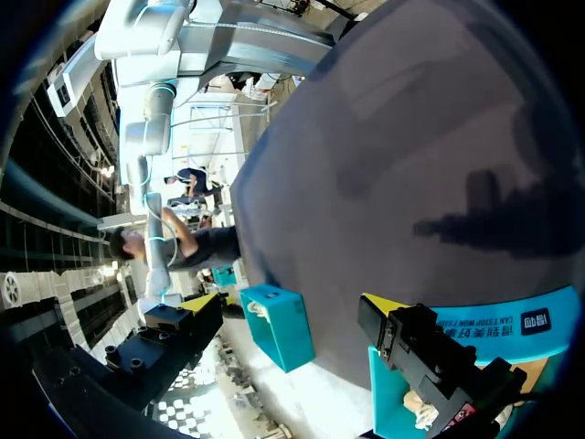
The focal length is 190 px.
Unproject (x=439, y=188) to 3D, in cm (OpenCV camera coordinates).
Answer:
(23.9, -5.6, 24.2)

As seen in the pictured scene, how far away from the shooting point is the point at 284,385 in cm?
329.4

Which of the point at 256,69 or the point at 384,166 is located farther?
the point at 256,69

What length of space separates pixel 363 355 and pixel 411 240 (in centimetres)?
35.5

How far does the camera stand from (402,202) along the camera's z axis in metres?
0.307

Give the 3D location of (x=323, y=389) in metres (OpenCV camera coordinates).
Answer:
(0.476, 2.464, 2.069)

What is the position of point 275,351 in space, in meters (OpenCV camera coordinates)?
(-0.069, 0.569, 0.725)

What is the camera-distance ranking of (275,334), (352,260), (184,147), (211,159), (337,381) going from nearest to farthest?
1. (352,260)
2. (275,334)
3. (337,381)
4. (184,147)
5. (211,159)

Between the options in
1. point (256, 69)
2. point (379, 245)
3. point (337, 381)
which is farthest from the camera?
point (337, 381)

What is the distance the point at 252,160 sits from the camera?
0.867 m

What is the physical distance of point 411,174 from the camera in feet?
0.925

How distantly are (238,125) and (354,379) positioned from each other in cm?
361.3

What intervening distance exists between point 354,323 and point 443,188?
389 mm

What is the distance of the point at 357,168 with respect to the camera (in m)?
0.384

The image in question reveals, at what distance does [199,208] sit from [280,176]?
409.5 cm

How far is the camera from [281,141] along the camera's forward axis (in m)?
0.621

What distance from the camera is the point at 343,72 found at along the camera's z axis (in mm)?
347

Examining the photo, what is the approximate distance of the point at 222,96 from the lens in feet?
9.554

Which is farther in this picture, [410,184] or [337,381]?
[337,381]

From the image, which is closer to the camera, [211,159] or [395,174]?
[395,174]

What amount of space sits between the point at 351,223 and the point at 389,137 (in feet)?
0.680

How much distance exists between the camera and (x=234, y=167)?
3.159m
